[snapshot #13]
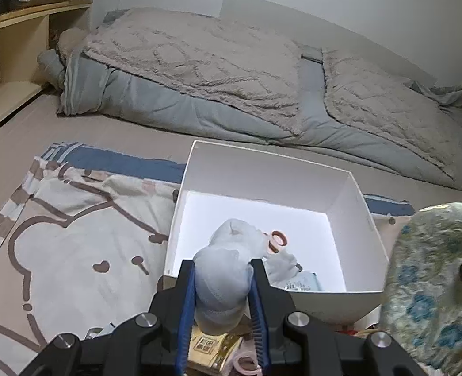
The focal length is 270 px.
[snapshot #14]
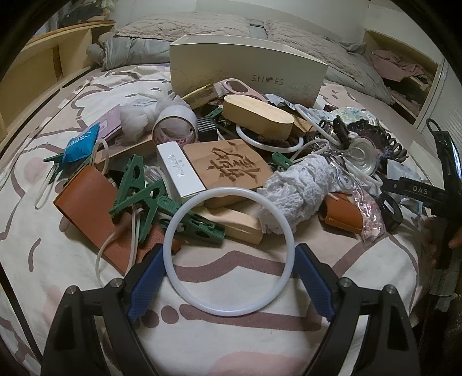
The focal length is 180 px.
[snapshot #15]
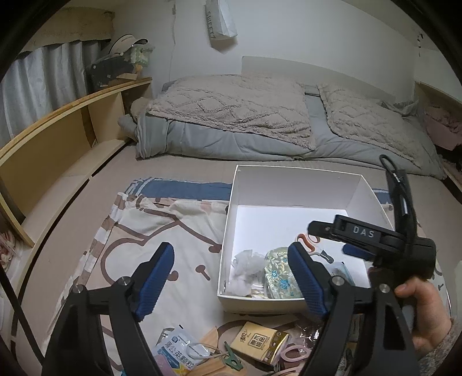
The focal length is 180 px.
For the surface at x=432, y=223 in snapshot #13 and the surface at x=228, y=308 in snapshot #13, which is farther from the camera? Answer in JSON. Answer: {"estimate": "surface at x=432, y=223 in snapshot #13"}
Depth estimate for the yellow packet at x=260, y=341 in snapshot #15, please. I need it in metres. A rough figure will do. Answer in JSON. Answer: {"estimate_m": 0.18}
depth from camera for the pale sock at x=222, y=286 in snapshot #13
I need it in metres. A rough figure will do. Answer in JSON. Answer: {"estimate_m": 0.10}
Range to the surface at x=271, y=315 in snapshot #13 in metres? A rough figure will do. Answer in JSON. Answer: {"estimate_m": 0.08}
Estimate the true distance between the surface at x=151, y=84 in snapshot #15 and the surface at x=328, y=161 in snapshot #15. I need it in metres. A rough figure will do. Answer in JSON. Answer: {"estimate_m": 1.10}
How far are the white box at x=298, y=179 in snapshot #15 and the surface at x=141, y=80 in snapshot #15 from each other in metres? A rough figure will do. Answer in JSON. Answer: {"estimate_m": 0.96}
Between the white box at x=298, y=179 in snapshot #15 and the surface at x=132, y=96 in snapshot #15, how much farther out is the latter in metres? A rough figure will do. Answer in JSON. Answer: {"estimate_m": 0.53}
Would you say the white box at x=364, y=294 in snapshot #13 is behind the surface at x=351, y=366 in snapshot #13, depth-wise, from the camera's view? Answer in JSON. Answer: {"estimate": true}
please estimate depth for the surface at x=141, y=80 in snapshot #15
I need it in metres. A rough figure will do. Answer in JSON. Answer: {"estimate_m": 0.74}
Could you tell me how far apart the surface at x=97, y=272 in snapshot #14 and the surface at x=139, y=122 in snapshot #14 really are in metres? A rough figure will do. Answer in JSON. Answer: {"estimate_m": 0.14}
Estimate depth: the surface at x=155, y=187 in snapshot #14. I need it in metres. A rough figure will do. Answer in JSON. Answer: {"estimate_m": 0.12}
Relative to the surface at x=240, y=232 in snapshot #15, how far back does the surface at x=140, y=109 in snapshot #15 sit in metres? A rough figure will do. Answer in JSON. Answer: {"estimate_m": 0.26}
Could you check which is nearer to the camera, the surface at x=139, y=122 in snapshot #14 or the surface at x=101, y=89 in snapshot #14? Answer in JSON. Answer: {"estimate": "surface at x=139, y=122 in snapshot #14"}
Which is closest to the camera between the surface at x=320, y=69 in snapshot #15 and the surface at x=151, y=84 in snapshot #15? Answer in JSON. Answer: {"estimate": "surface at x=320, y=69 in snapshot #15"}
